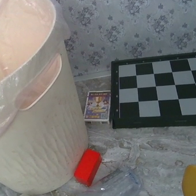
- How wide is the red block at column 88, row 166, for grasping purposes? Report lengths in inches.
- Just about 1.5 in.
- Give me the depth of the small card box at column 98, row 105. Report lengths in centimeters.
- 53.3 cm.
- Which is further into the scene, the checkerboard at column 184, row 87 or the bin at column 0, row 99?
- That would be the checkerboard.
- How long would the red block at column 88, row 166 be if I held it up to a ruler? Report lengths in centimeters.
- 6.6 cm or so.
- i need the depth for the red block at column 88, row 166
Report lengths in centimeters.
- Depth: 42.7 cm.
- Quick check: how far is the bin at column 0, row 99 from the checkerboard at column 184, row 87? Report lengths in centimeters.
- Roughly 39.9 cm.
